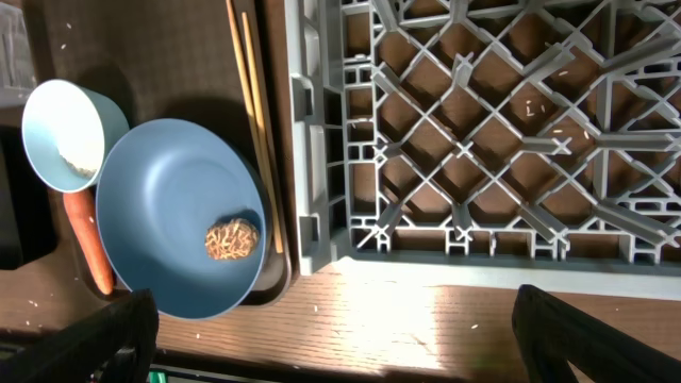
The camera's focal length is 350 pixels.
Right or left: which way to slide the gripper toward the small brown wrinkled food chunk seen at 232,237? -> Left.
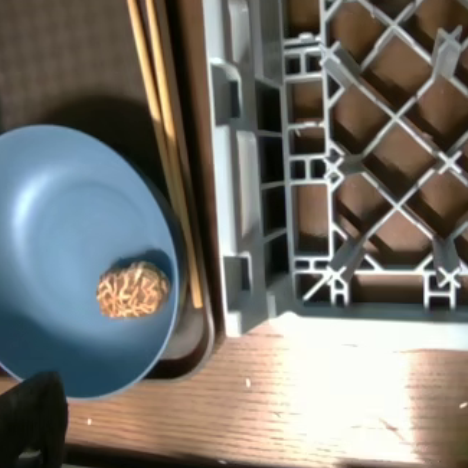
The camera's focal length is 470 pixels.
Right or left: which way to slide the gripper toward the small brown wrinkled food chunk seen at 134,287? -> Left.
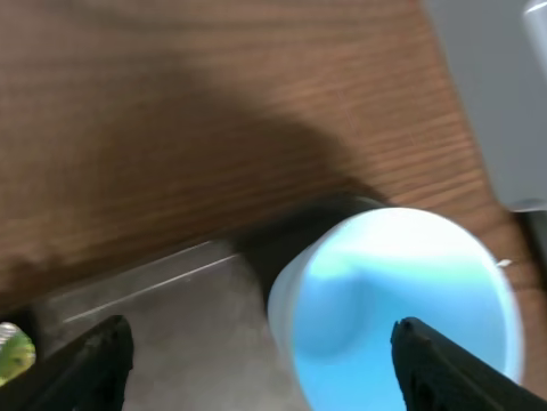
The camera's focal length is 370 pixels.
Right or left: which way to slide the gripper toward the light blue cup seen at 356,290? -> Right.
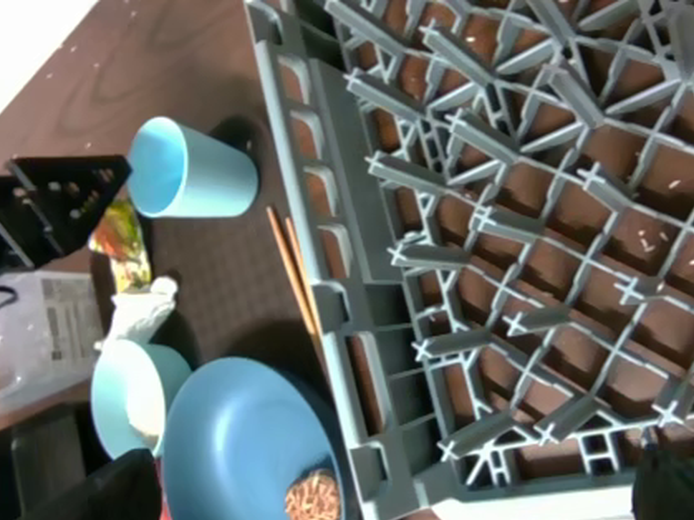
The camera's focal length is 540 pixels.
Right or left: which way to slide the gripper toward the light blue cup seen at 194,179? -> Left.
